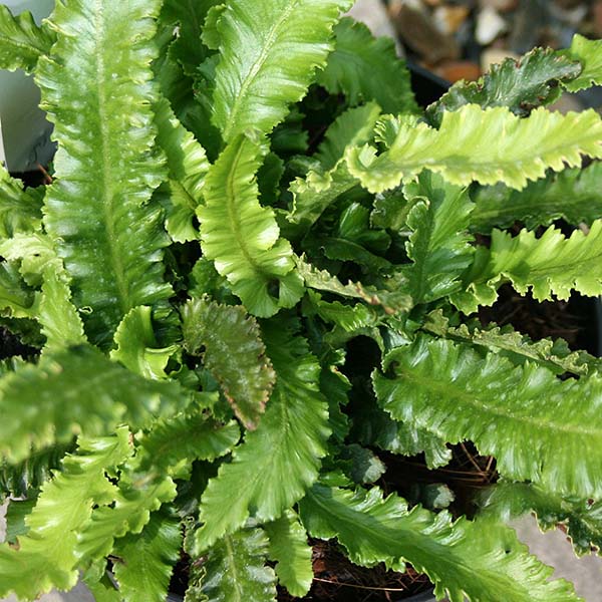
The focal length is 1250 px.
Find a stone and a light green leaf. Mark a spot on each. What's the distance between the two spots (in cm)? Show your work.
Stone: pixel (489, 25), depth ≈ 92.5 cm
Light green leaf: pixel (271, 447), depth ≈ 53.2 cm
Difference across the image ≈ 30.6 cm
Depth difference = 92.5 - 53.2 = 39.3 cm
Straight-line distance = √(difference across the image² + depth difference²) = √(30.6² + 39.3²) = 49.8 cm
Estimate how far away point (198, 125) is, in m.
0.570
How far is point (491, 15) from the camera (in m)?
0.928
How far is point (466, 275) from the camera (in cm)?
57.6
